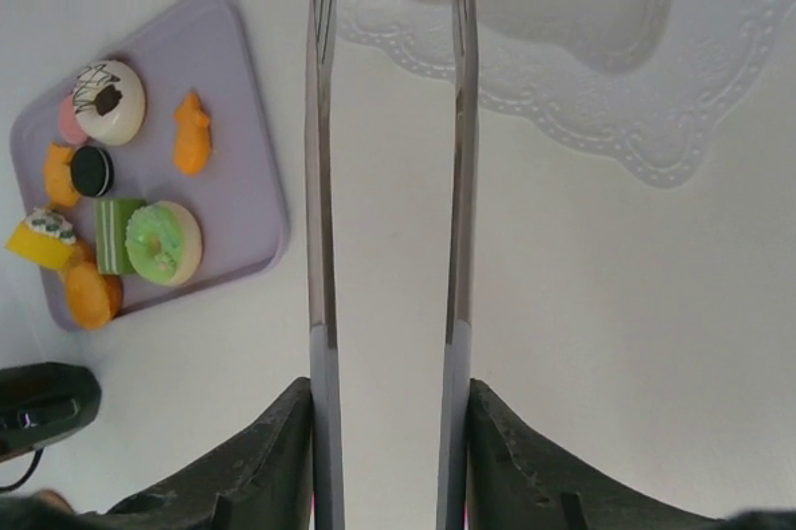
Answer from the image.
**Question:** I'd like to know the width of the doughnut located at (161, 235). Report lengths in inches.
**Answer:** About 2.6 inches.

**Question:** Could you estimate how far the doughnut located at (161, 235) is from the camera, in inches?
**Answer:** About 18.0 inches.

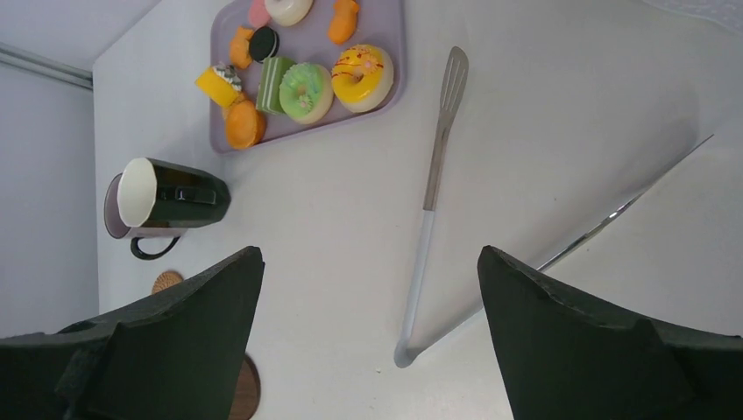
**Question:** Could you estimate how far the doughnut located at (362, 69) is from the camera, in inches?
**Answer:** About 14.8 inches.

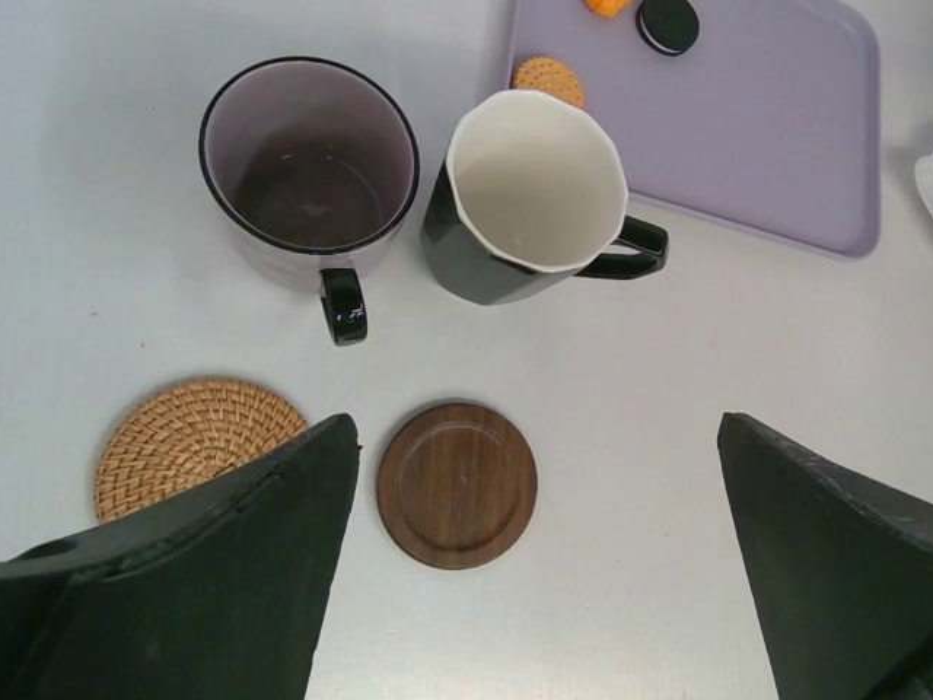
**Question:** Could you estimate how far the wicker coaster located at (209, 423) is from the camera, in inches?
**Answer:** About 12.0 inches.

